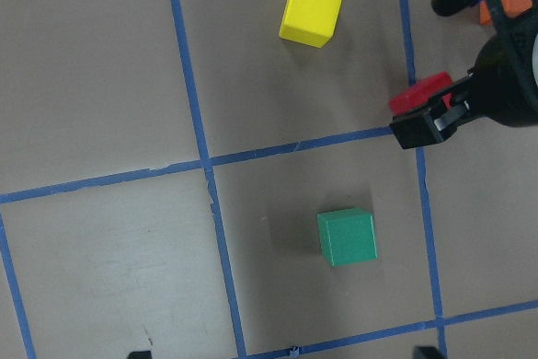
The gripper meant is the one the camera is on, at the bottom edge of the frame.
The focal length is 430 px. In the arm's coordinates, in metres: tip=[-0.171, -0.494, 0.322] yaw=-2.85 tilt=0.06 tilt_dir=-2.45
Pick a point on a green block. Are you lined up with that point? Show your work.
Green block: pixel (347, 230)
Going straight down, the gripper lands at: (244, 229)
Error right in the image ≈ 0.103 m
Error up in the image ≈ 0.003 m
Image right, in the arm's axes = (cos(yaw), sin(yaw)) = (cos(-2.85), sin(-2.85)) = (-0.958, -0.287)
Image up, in the arm's axes = (-sin(yaw), cos(yaw)) = (0.287, -0.958)
Move = error right · image right + error up · image up = 0.103 · (-0.958, -0.287) + 0.003 · (0.287, -0.958) = (-0.098, -0.032) m
Target = tip + move = (-0.171, -0.494) + (-0.098, -0.032) = (-0.269, -0.526) m
Distance to move = √((-0.098)² + (-0.032)²) = 0.103 m
Lined up (within 0.02 m)? 0.103 ≥ 0.02, so no
